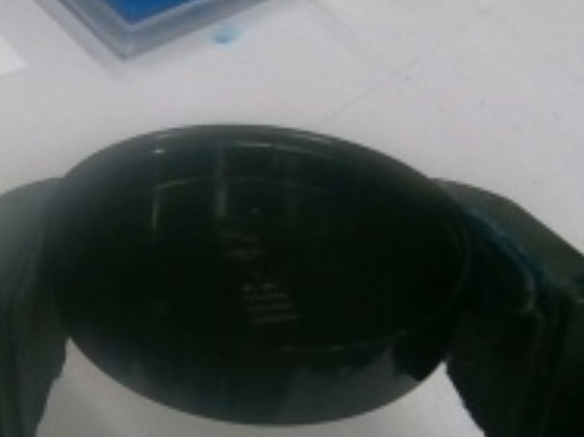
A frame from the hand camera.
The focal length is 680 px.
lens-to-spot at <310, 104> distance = 22.5 centimeters
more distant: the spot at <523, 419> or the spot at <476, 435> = the spot at <476, 435>
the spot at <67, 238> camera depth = 7.6 centimeters
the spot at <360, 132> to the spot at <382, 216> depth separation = 13.3 centimeters
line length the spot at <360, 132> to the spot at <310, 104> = 1.9 centimeters
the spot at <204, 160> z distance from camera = 9.3 centimeters
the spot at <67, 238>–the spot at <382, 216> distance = 4.1 centimeters
